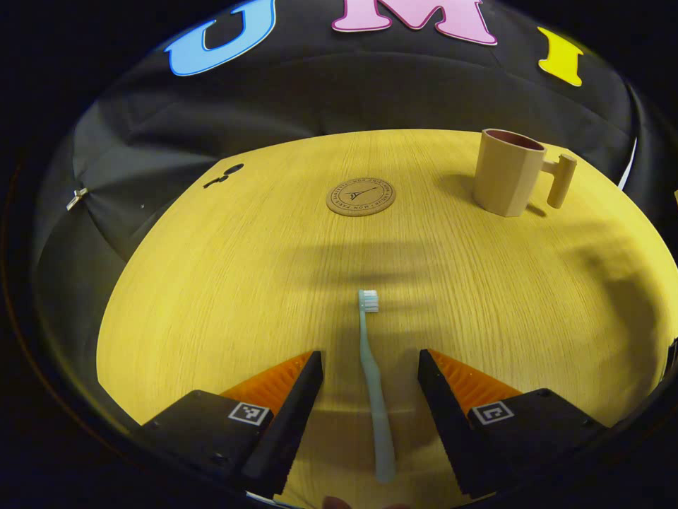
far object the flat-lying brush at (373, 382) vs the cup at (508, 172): The cup
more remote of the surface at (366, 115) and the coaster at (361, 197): The surface at (366, 115)
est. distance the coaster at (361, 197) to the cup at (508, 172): 18.4 cm
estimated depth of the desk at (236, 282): 22.4 cm
